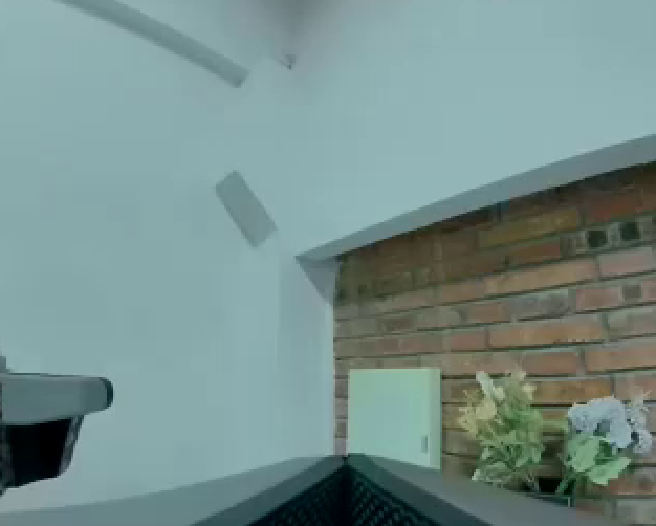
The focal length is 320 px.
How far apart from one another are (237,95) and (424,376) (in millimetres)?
1154

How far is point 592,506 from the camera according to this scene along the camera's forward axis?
1.199 feet

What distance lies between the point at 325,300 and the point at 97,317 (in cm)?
63.9

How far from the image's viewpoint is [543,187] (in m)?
0.548

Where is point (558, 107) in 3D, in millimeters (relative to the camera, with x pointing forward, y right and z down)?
(476, 412, -296)

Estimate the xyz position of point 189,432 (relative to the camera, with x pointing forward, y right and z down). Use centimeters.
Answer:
(74.7, -38.1, 44.9)

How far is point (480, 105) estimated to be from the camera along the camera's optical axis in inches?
23.59

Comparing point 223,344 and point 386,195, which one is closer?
point 386,195

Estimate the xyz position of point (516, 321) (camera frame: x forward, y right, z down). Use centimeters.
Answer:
(58.8, 39.3, 11.5)

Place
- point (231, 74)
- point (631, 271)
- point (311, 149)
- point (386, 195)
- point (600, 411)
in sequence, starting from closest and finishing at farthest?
1. point (600, 411)
2. point (631, 271)
3. point (386, 195)
4. point (311, 149)
5. point (231, 74)

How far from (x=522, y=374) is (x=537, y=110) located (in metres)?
0.487

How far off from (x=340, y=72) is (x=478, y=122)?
1.973ft

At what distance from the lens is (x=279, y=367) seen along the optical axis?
0.824m

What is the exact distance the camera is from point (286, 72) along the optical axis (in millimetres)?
1169

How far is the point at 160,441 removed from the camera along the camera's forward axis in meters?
0.693

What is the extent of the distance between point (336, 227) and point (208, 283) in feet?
1.333

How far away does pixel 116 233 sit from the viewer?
30.17 inches

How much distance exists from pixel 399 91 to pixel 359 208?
335 mm

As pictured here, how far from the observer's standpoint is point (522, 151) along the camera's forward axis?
1.691 ft

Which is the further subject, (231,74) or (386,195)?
(231,74)

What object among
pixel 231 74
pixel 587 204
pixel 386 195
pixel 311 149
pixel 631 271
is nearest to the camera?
pixel 631 271

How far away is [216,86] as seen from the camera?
1.087m
